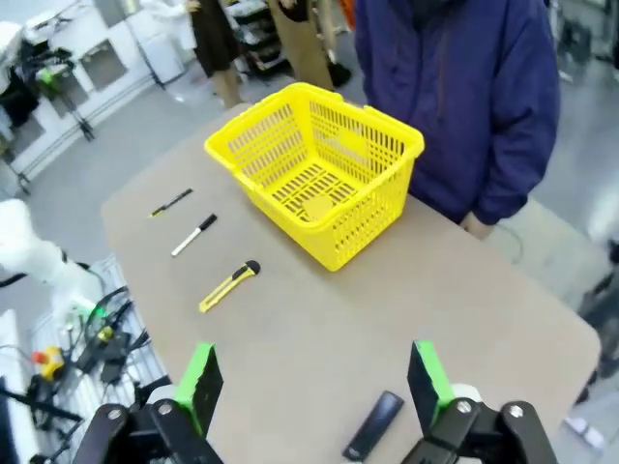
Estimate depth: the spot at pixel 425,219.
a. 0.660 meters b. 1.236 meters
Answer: a. 0.660 meters
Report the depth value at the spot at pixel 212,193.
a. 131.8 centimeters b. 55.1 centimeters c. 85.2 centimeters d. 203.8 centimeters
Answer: c. 85.2 centimeters
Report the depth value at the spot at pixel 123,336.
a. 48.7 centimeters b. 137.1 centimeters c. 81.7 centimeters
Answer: c. 81.7 centimeters
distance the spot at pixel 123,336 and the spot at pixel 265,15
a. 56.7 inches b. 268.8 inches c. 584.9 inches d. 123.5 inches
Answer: d. 123.5 inches
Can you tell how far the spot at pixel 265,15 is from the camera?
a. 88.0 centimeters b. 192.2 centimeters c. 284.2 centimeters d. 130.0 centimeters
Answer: c. 284.2 centimeters
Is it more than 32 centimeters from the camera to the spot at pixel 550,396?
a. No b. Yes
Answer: b. Yes
